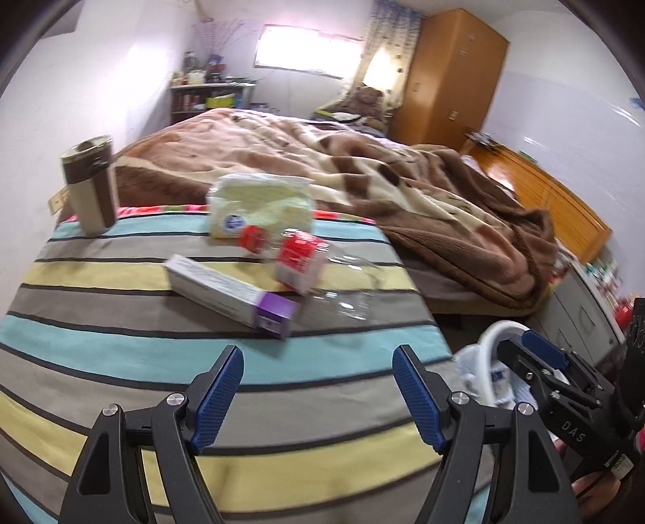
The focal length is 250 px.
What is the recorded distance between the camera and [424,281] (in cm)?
52.4

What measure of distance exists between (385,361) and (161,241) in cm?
29.8

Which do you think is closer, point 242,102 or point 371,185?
point 371,185

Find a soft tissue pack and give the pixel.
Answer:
[262, 206]

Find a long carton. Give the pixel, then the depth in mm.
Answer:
[234, 296], 196 mm

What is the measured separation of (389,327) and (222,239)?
0.226 meters

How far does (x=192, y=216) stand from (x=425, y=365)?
0.356 m

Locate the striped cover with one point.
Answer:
(101, 343)

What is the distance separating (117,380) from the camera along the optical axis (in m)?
0.143

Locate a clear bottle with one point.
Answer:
[319,274]

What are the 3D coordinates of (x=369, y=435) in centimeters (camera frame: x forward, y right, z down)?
(16.9, 4.0, 12.2)

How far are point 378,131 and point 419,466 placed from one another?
8.311ft

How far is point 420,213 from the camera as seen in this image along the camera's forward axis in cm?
64.5

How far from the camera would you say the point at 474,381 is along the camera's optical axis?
232 millimetres

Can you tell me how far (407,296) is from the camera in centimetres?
29.7

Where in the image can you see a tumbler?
[93, 186]

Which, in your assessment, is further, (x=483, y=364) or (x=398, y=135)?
(x=398, y=135)

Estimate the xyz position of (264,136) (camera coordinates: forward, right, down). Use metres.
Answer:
(0.867, -0.226, -0.596)

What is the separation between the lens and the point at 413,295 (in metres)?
0.302

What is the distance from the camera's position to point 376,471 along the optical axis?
147 millimetres

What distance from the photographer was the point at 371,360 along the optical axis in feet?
0.728

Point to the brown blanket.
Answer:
[423,194]

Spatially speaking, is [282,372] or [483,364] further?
[483,364]
